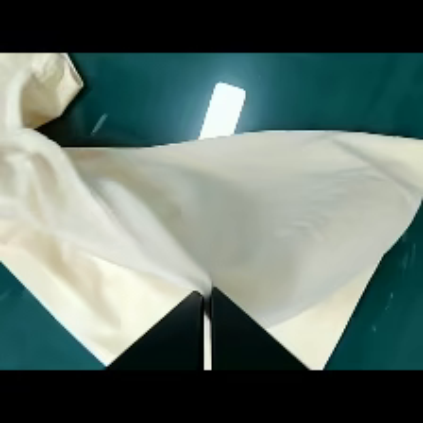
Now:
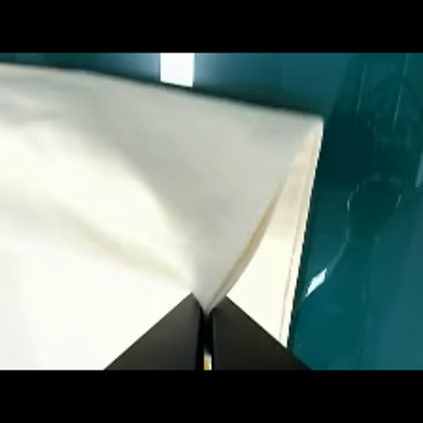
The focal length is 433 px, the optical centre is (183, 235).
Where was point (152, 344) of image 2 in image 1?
on the gripper
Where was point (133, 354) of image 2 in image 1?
on the gripper
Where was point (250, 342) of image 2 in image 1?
on the gripper
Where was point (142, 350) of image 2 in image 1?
on the gripper
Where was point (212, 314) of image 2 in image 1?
on the gripper
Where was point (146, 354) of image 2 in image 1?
on the gripper
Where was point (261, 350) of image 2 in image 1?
on the gripper
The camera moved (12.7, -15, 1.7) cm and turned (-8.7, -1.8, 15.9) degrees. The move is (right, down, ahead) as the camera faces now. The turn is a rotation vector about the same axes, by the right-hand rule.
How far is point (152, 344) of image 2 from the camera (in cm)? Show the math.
Same point in image 1: it moves with the camera, so can't triangulate
Estimated depth ~ 11.6 cm
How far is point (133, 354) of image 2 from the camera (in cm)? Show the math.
Same point in image 1: it moves with the camera, so can't triangulate
Estimated depth ~ 11.1 cm
